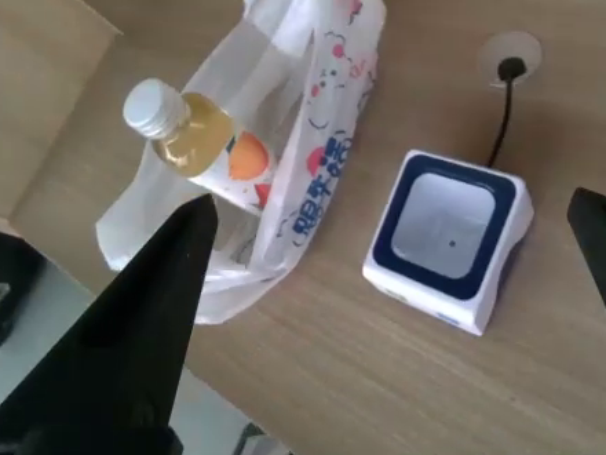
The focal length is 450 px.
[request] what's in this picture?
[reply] a wooden table with a juice-like drink bottle in a white plastic bag and a white and dark blue boxy device, with black gripper fingers at the edges.
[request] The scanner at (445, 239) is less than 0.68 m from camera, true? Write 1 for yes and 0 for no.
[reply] 1
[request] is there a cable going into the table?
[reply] yes, a black cable goes through a round hole in the table.
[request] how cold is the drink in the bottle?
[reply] can't tell from the photo
